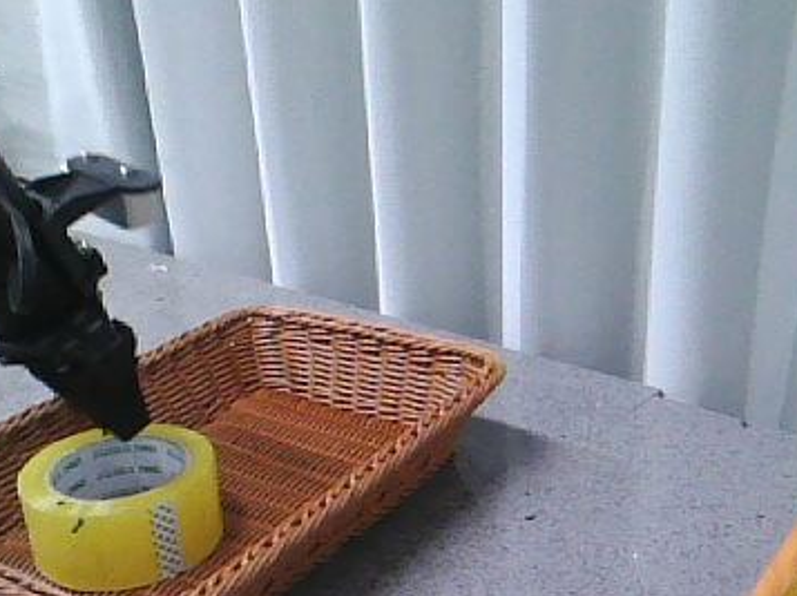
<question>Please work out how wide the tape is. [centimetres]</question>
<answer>roughly 10.4 cm</answer>
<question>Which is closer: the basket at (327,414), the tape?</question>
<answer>the tape</answer>
